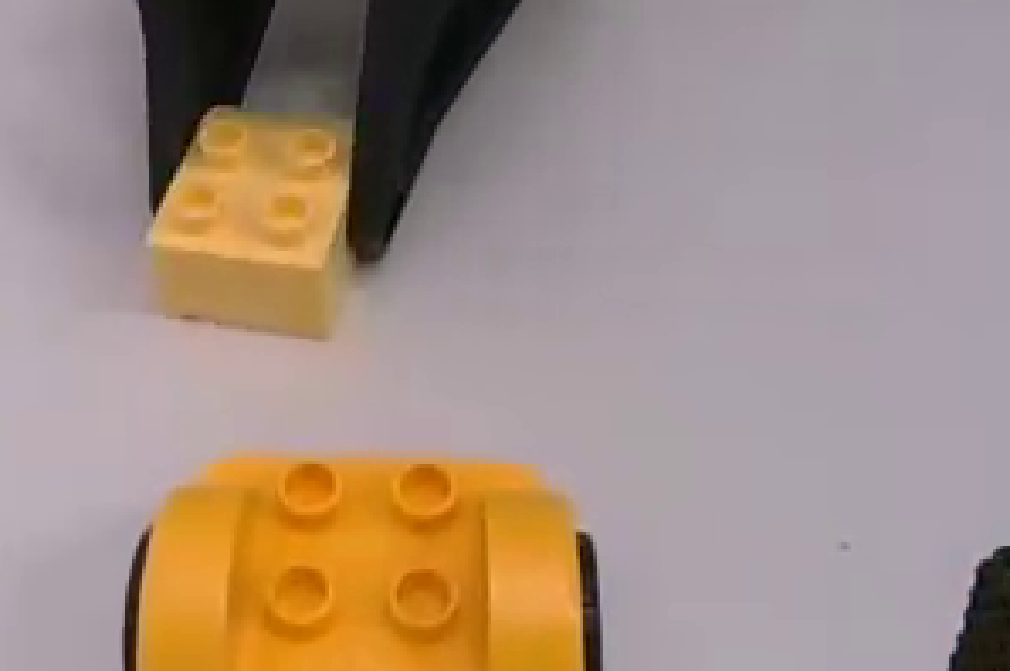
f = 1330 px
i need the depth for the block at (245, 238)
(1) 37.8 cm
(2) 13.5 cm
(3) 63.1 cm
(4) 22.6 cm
(4)

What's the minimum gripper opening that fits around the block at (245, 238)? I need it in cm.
3.2 cm

